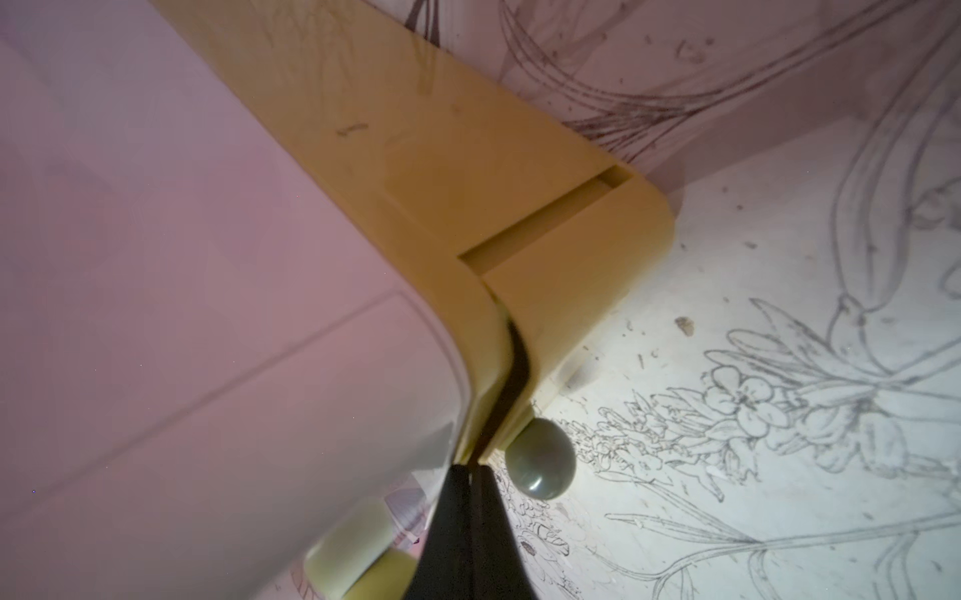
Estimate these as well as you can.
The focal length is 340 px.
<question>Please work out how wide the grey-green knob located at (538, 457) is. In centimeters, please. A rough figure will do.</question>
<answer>3 cm wide.</answer>
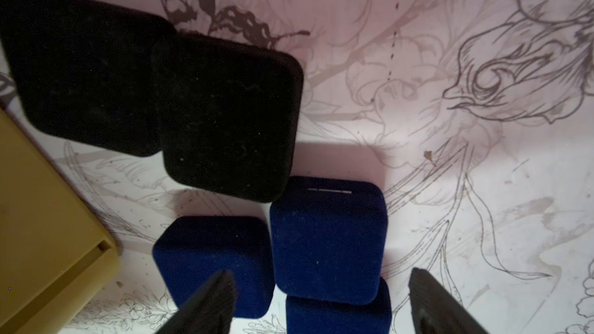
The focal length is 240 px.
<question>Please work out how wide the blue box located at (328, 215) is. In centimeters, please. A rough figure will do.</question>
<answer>5 cm wide.</answer>
